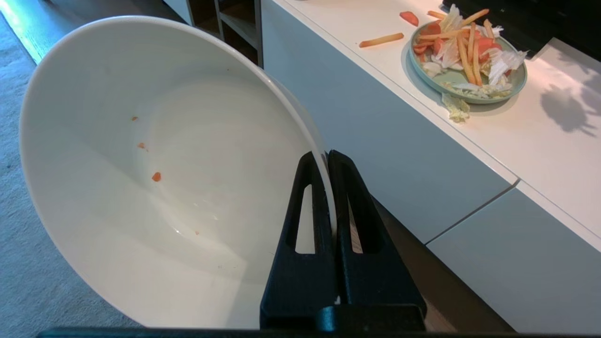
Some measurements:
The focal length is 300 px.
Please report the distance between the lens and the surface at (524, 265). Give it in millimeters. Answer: around 489 mm
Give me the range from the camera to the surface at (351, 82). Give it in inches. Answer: around 21.9 in
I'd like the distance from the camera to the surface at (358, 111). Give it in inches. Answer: around 23.3 in
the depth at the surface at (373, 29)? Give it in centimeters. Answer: around 56.6 cm
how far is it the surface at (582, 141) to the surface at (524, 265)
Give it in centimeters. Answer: around 21.5 cm
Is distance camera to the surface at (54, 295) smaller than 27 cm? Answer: no
